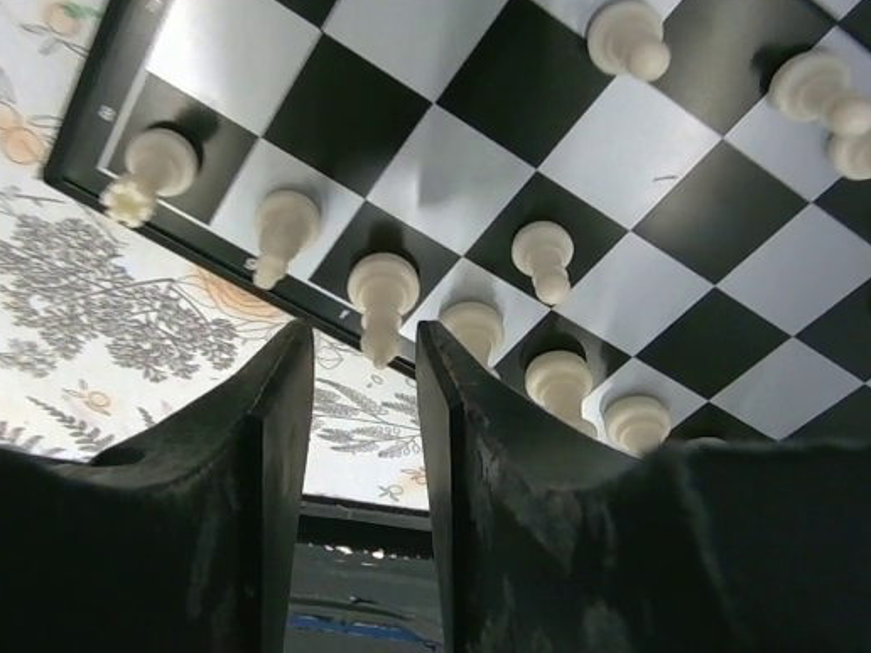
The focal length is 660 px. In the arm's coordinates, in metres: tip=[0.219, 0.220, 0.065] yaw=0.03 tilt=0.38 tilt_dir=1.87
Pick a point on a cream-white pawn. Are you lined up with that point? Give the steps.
Cream-white pawn: at (382, 286)
Spot straight below the gripper: (374, 266)
Error right in the image ≈ 0.003 m
Error up in the image ≈ -0.004 m
Image right, in the arm's axes = (cos(yaw), sin(yaw)) = (cos(0.03), sin(0.03)) = (1.000, 0.030)
Image up, in the arm's axes = (-sin(yaw), cos(yaw)) = (-0.030, 1.000)
Move = error right * image right + error up * image up = 0.003 * (1.000, 0.030) + (-0.004) * (-0.030, 1.000) = (0.003, -0.004) m
Goal = tip + move = (0.219, 0.220) + (0.003, -0.004) = (0.222, 0.216) m
Distance to move = sqrt(0.003^2 + (-0.004)^2) = 0.005 m
Lined up (within 0.02 m)? 0.005 < 0.02, so yes
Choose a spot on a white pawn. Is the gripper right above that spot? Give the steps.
White pawn: at (287, 218)
Spot straight below the gripper: (374, 266)
Error right in the image ≈ -0.023 m
Error up in the image ≈ 0.014 m
Image right, in the arm's axes = (cos(yaw), sin(yaw)) = (cos(0.03), sin(0.03)) = (1.000, 0.030)
Image up, in the arm's axes = (-sin(yaw), cos(yaw)) = (-0.030, 1.000)
Move = error right * image right + error up * image up = -0.023 * (1.000, 0.030) + 0.014 * (-0.030, 1.000) = (-0.023, 0.013) m
Goal = tip + move = (0.219, 0.220) + (-0.023, 0.013) = (0.196, 0.233) m
Distance to move = sqrt((-0.023)^2 + 0.013^2) = 0.026 m
Lined up (within 0.02 m)? 0.026 >= 0.02, so no
